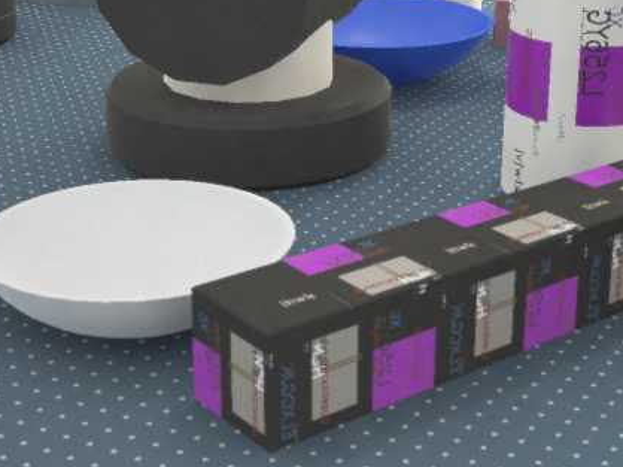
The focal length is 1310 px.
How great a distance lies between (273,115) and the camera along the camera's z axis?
592 millimetres

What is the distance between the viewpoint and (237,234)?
514 millimetres

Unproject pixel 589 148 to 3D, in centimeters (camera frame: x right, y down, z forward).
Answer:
(11.8, -3.6, 54.6)

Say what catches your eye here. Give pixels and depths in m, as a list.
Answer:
- bowl (125, 252): 0.520 m
- jar (583, 32): 0.528 m

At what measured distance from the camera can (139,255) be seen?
0.520 m

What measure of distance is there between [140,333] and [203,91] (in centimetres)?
19.6

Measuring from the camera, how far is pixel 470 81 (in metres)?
0.775

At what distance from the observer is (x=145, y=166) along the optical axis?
61.0 cm

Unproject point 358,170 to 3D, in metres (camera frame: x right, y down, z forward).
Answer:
(0.022, -0.030, 0.621)

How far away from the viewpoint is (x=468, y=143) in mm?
665

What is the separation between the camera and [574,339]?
46.2cm

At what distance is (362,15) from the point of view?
842 mm
